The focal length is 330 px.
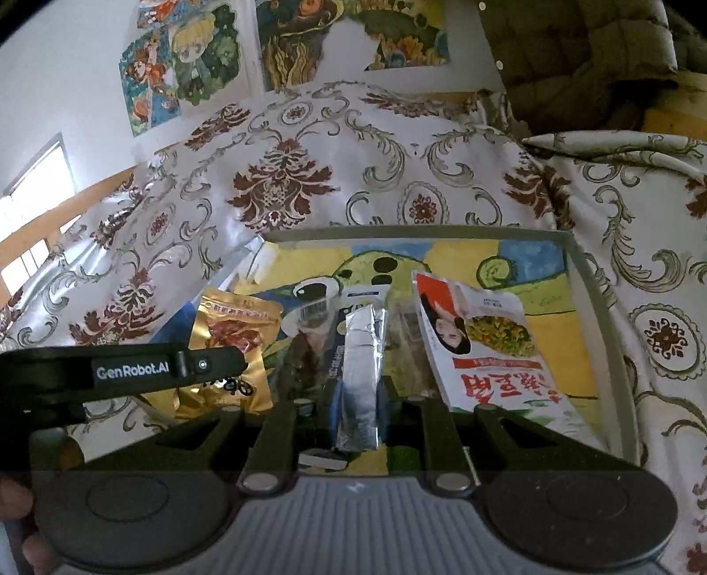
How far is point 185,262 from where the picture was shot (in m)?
0.39

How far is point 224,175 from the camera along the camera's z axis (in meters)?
0.45

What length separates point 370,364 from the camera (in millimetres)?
141

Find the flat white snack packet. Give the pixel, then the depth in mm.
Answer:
(482, 345), 192 mm

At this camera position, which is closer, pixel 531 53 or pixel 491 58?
pixel 531 53

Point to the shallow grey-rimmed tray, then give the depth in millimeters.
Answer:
(588,283), 216 millimeters

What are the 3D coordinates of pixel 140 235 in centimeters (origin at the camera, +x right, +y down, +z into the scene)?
(-34.4, -11.4, 42.9)

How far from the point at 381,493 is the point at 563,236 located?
0.31 meters

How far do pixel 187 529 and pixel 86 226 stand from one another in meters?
0.73

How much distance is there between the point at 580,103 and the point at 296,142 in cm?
46.1

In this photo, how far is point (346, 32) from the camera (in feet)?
2.16

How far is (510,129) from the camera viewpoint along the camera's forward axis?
52.0 centimetres

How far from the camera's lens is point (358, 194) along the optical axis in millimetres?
403

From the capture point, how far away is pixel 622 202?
0.26 m

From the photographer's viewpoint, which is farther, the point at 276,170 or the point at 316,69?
the point at 316,69

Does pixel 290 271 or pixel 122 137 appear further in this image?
pixel 122 137

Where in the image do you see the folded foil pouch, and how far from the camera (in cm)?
(360, 354), 14.5 cm

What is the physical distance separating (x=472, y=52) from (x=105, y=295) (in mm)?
994

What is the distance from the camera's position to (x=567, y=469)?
52 mm

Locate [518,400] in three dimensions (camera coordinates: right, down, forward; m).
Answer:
(0.084, 0.048, 0.153)
